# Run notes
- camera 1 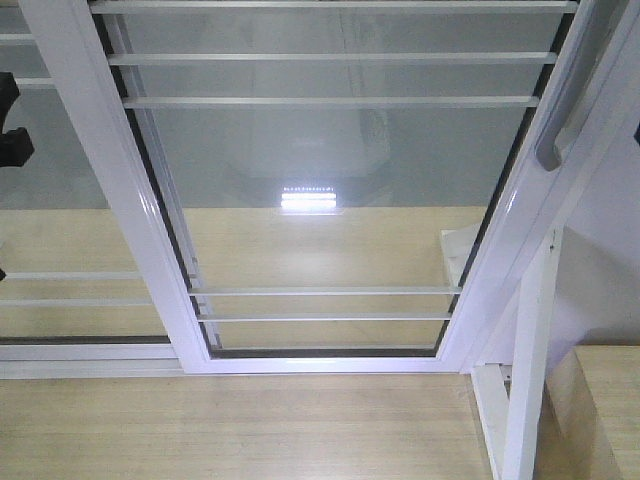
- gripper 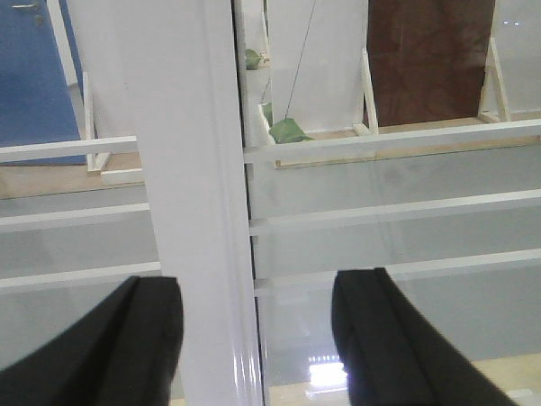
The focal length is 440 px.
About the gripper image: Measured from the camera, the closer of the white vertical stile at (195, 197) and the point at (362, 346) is the point at (362, 346).
